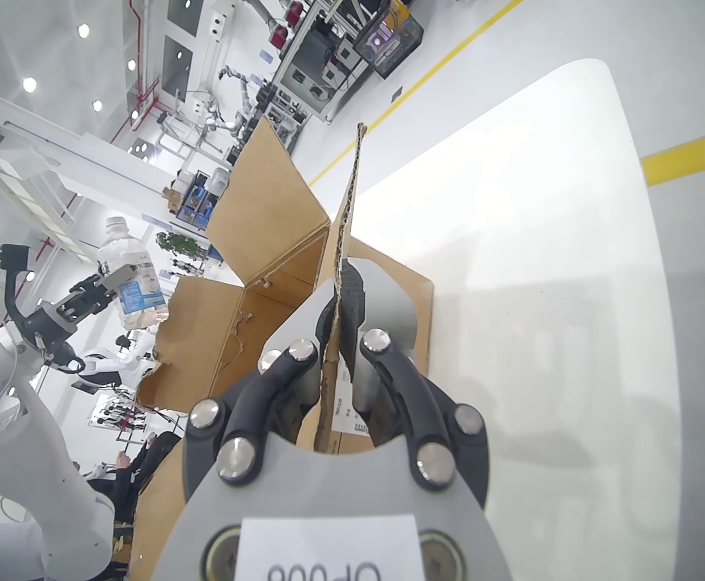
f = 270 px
So how far away from us is the spot at (381, 158) in this picture in metres? Approx. 2.03 meters
Which is farther away in this picture, the spot at (421, 177) or the spot at (83, 195)? The spot at (83, 195)
How far into the scene is the spot at (491, 81), counting from the camera in metres? Approx. 1.34 meters
What's the distance to the spot at (82, 72) from the camera position in metres? Approx. 5.03 meters
